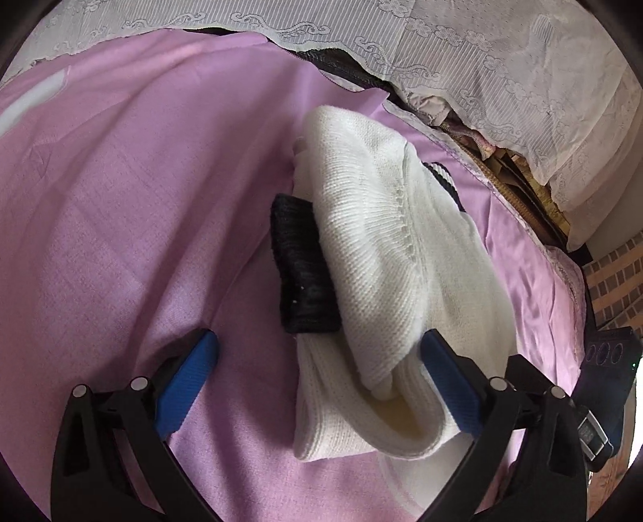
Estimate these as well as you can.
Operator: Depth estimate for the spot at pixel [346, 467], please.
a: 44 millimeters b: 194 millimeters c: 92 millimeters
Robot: c
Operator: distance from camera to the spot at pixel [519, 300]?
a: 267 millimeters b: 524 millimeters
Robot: a
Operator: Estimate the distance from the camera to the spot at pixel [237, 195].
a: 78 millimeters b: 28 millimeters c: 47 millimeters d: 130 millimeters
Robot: d
